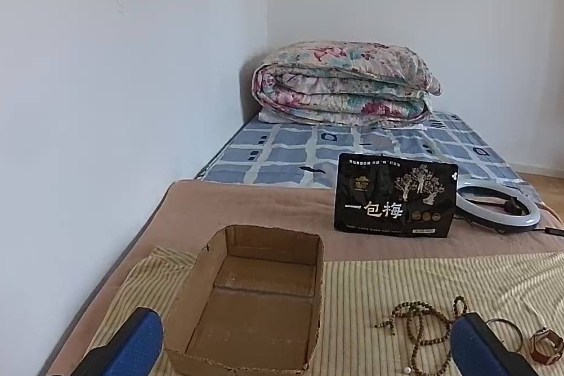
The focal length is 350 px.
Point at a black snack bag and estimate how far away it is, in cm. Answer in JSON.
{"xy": [387, 196], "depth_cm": 64.0}
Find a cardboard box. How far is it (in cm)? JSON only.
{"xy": [244, 320], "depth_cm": 46.0}
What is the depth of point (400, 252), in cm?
61.6
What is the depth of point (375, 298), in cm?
51.1
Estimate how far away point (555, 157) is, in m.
1.761
